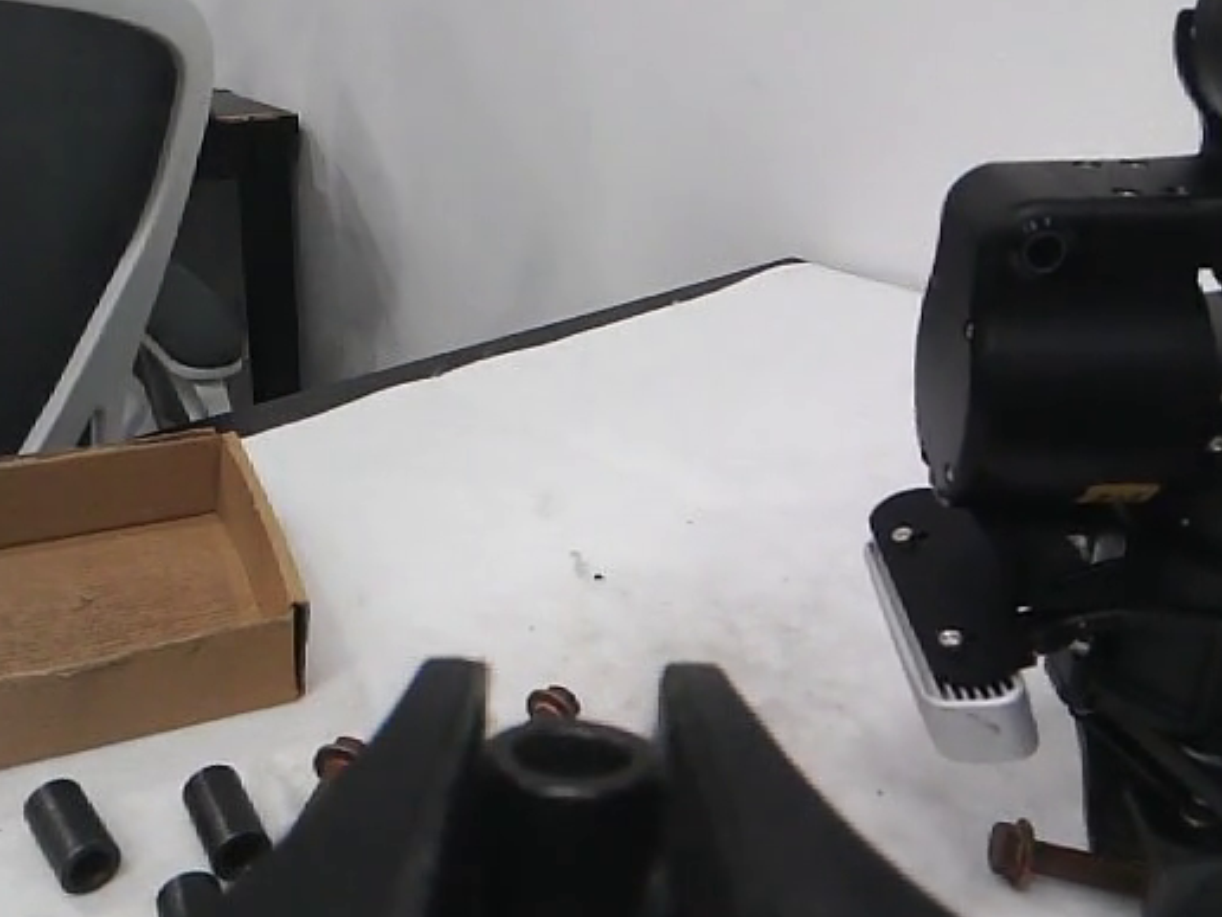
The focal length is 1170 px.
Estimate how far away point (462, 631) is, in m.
0.470
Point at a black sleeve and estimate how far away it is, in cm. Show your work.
Position in the image: (567, 828)
Opposite edges: (478, 885), (651, 887)
Size in the image = sqrt((651 - 478)**2 + (887 - 885)**2) = 173 px
Physical size ~ 1.5 cm
Distance = focal length * physical size / size in the image = 1170 * 1.5 / 173 = 10.1 cm
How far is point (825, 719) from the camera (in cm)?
42.9
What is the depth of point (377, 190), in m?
1.431
